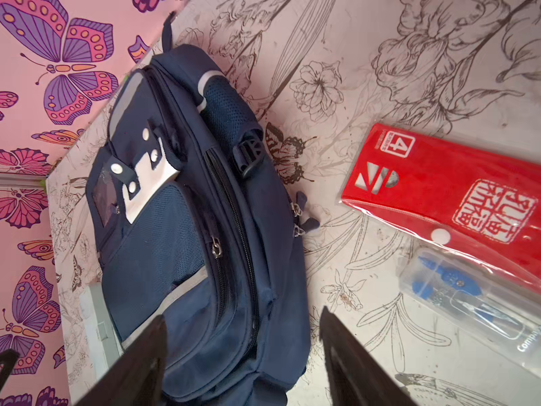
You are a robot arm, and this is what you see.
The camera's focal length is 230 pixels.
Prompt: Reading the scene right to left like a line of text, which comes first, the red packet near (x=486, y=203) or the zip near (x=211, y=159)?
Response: the red packet

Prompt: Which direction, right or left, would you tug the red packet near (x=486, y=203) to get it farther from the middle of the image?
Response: right

